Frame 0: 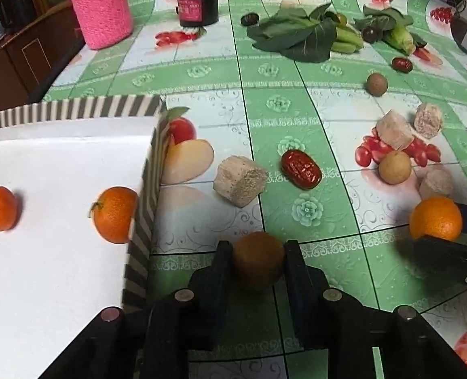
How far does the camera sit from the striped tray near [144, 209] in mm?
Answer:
121 millimetres
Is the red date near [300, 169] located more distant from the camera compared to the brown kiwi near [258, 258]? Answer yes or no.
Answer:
yes
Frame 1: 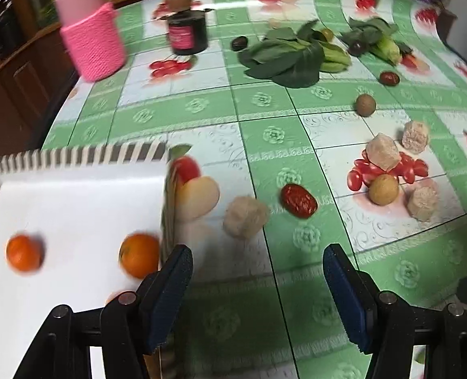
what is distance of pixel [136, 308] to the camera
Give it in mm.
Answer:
74 millimetres
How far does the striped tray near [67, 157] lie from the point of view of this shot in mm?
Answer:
174 millimetres
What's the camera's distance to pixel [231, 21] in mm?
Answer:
371 millimetres
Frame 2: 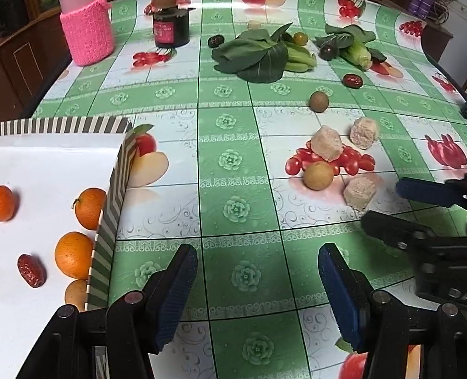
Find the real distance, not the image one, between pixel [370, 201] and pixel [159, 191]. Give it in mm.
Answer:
181 millimetres
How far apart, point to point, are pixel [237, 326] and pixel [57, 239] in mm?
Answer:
153 millimetres
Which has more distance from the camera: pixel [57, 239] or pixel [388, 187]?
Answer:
pixel [388, 187]
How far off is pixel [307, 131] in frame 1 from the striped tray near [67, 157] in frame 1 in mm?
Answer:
213 millimetres
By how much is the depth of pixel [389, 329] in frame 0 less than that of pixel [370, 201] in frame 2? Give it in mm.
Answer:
137 millimetres
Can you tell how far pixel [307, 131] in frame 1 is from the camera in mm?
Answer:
217 millimetres
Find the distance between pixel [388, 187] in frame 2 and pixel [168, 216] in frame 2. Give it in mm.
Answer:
201 millimetres
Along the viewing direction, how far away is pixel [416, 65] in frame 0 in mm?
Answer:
251 millimetres
